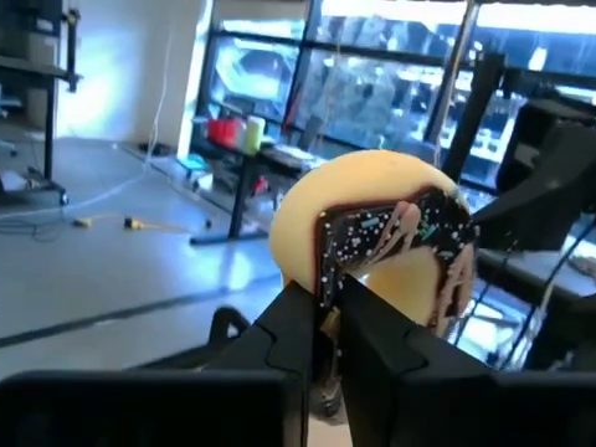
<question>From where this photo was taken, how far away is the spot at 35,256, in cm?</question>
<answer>Somewhere near 239.7 cm.</answer>
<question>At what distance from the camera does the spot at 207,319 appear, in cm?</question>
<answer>Looks like 225.5 cm.</answer>
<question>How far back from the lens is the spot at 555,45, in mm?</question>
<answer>3136 mm.</answer>
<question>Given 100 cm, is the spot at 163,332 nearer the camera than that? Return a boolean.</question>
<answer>false</answer>
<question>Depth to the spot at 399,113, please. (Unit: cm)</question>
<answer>Around 394.9 cm.</answer>
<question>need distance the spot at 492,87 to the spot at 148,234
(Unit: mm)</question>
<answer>Approximately 2802 mm.</answer>
